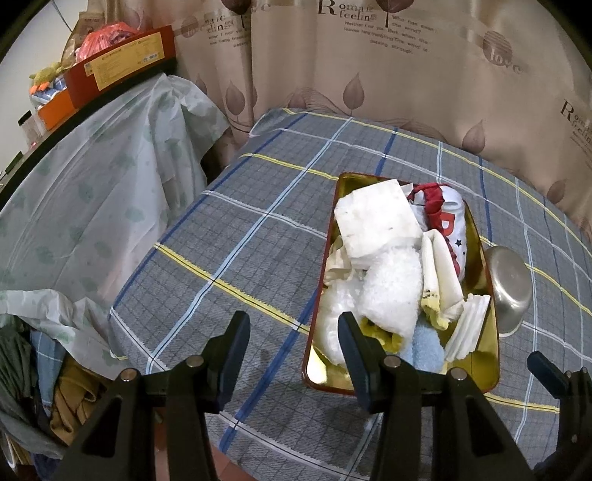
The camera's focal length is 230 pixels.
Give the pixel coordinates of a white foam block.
(377, 219)
